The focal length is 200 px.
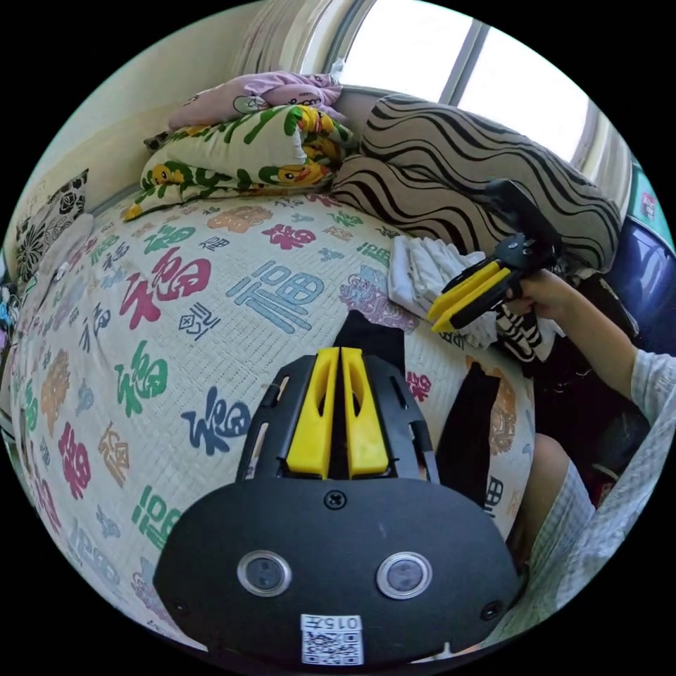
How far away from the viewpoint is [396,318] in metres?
0.414

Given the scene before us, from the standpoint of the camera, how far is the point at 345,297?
1.358ft

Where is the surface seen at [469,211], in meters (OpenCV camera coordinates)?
(0.503, -0.525, 0.583)

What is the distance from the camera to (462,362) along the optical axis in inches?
15.74

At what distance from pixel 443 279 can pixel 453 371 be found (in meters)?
0.208

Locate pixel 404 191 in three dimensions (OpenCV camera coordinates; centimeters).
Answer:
(25.5, -62.8, 64.8)

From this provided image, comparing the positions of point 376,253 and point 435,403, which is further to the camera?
point 376,253

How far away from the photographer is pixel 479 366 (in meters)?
0.371

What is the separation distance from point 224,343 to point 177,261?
32.1cm

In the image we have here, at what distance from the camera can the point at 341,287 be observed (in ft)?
1.411

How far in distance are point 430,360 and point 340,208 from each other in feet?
2.414

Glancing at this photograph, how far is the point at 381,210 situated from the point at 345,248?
38.7 cm

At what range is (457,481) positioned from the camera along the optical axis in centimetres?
24.5

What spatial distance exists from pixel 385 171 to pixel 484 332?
0.757 metres

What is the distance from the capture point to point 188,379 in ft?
0.816

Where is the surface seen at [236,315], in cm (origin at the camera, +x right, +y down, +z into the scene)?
(-19.2, -5.1, 33.0)

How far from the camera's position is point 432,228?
67.9 cm

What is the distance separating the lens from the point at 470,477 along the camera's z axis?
0.825ft

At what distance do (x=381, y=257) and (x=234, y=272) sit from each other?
1.323 ft

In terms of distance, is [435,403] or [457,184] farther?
[457,184]

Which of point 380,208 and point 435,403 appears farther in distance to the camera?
point 380,208

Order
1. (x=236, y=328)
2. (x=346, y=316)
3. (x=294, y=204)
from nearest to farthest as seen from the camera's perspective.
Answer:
1. (x=236, y=328)
2. (x=346, y=316)
3. (x=294, y=204)

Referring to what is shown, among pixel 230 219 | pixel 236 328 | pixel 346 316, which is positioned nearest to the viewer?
pixel 236 328
